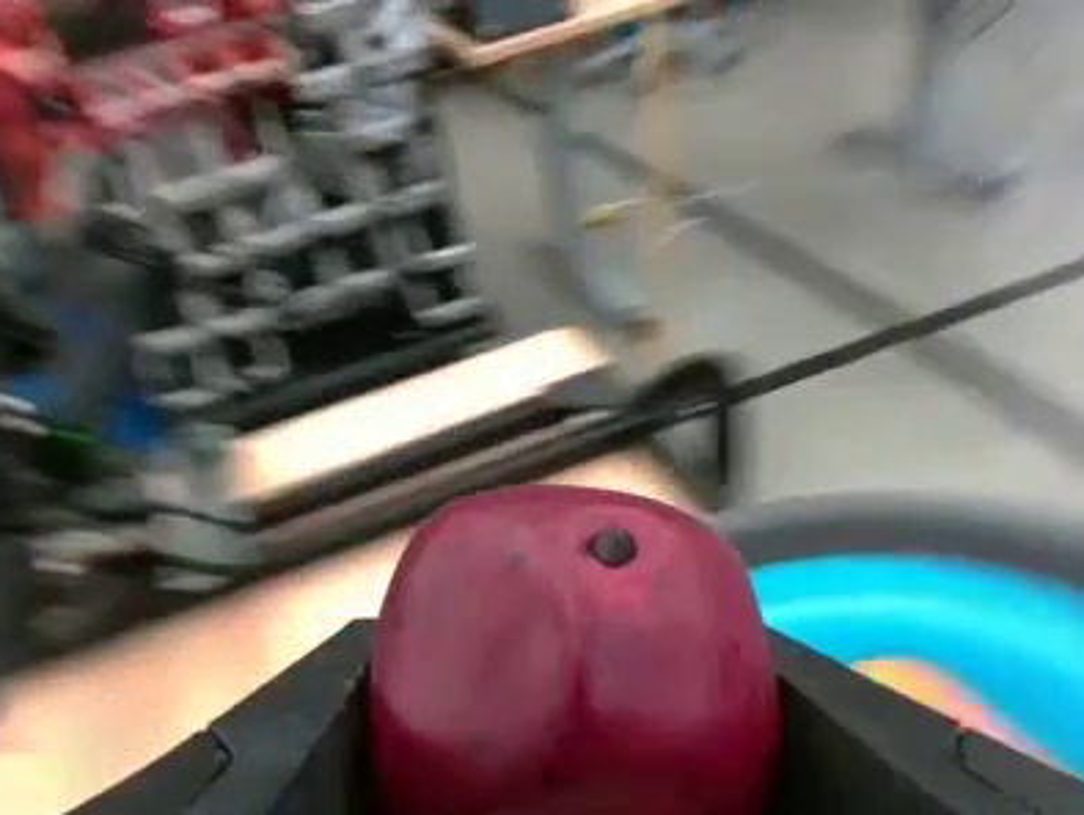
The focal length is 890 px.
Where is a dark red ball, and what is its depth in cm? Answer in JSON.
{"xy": [573, 684], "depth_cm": 7.9}
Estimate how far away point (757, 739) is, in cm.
8.3
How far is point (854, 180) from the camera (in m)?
2.742
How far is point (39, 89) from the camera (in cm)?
199.7
